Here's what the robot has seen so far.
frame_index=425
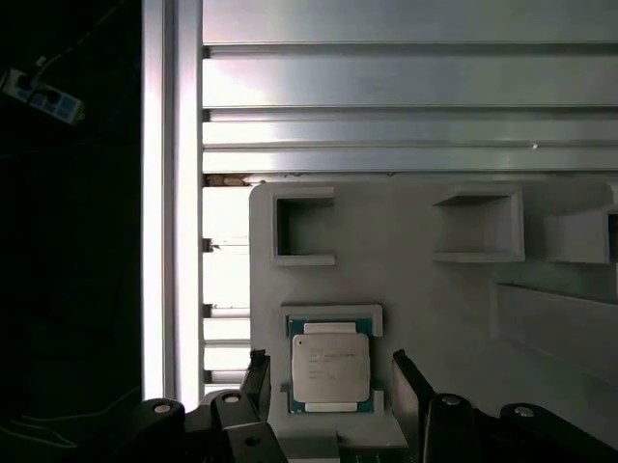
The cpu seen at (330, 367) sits 21 cm from the camera.
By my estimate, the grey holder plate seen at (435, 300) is 22 cm from the camera.
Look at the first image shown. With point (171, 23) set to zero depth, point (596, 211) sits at -5 cm.
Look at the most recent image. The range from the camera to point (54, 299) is 104 cm.
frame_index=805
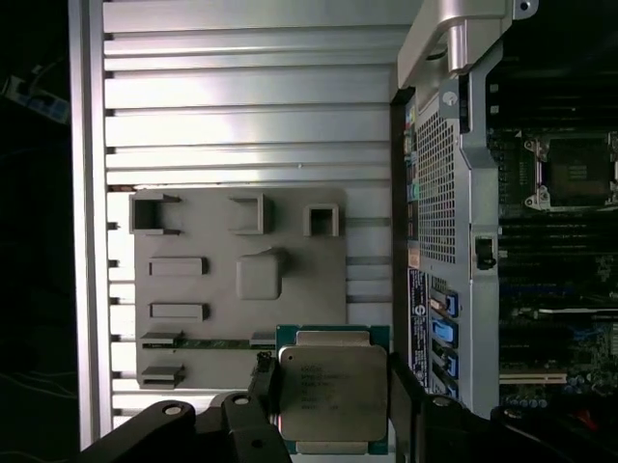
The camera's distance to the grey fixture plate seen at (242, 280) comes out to 25 cm.
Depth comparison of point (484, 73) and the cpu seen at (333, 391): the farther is point (484, 73).
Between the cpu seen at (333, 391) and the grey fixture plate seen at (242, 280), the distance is 12 cm.
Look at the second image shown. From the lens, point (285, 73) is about 39 cm away.
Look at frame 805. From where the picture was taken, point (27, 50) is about 120 cm away.
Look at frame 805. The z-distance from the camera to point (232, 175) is 40 cm.
